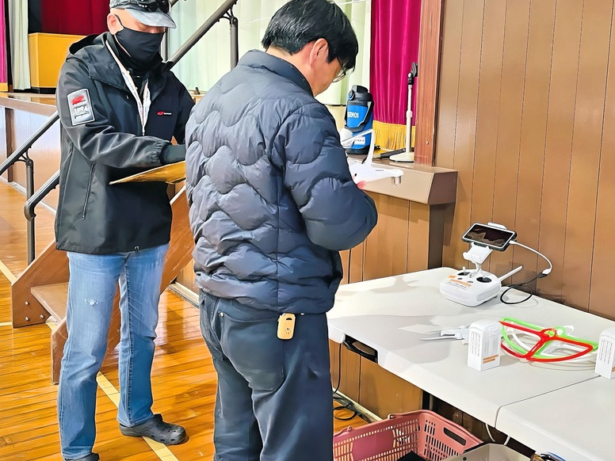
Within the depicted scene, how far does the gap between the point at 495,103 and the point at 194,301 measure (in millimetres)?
2214

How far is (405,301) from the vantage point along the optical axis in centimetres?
192

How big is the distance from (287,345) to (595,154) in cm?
105

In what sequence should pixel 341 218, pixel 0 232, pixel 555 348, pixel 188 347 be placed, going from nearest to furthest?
pixel 341 218 < pixel 555 348 < pixel 188 347 < pixel 0 232

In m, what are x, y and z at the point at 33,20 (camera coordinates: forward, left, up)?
(7.44, 2.98, 2.28)

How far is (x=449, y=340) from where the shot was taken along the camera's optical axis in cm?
165

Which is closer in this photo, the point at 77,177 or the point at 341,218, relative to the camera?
the point at 341,218

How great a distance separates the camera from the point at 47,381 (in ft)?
9.48

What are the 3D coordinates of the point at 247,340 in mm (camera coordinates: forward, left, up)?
(1356, 116, -212)

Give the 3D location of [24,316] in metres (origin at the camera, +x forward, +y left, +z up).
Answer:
(3.47, 1.40, -0.43)

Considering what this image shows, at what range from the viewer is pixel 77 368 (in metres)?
2.07

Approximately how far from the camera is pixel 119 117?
2033 millimetres

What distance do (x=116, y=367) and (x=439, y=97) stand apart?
1.80 m

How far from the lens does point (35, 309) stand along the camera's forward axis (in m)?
3.49

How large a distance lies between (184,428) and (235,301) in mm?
1273

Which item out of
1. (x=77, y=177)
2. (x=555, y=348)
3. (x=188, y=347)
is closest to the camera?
(x=555, y=348)

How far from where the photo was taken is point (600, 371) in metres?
1.48

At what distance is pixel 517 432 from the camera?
1272 millimetres

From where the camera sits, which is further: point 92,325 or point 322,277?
point 92,325

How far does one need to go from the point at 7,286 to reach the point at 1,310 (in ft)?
1.44

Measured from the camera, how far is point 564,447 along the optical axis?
1.19m

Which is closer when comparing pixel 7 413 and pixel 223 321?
pixel 223 321

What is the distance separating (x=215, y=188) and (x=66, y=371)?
1035 mm
